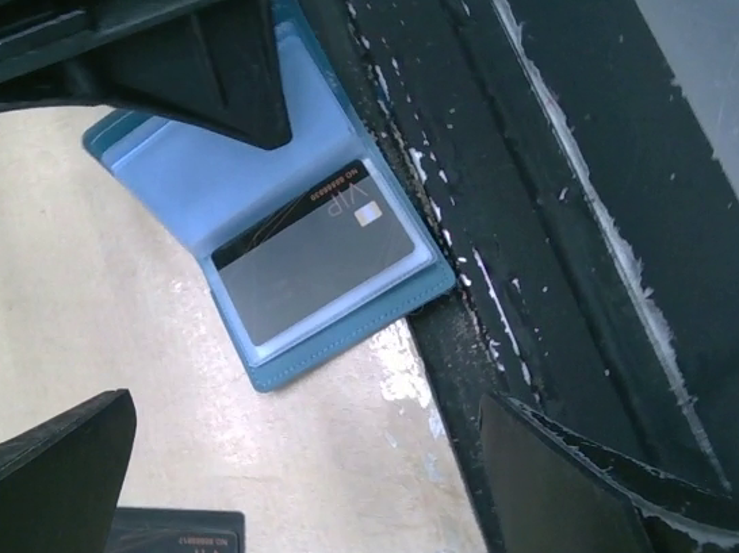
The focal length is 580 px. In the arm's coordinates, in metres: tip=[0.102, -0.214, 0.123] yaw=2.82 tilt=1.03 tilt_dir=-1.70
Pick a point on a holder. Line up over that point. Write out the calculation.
Holder: pixel (260, 187)
Spot straight below the gripper: (394, 406)
Gap right in the image ≈ -0.056 m
Gap up in the image ≈ 0.099 m
Image right, in the arm's axes = (cos(yaw), sin(yaw)) = (cos(2.82), sin(2.82)) = (-0.949, 0.316)
Image up, in the arm's axes = (-sin(yaw), cos(yaw)) = (-0.316, -0.949)
Move = gap right × image right + gap up × image up = -0.056 × (-0.949, 0.316) + 0.099 × (-0.316, -0.949) = (0.022, -0.112) m
Target = tip + move = (0.102, -0.214) + (0.022, -0.112) = (0.124, -0.326) m
Length of the move = √(0.022² + (-0.112)²) = 0.114 m
Lined up before the move (within 0.02 m)? 0.114 ≥ 0.02, so no
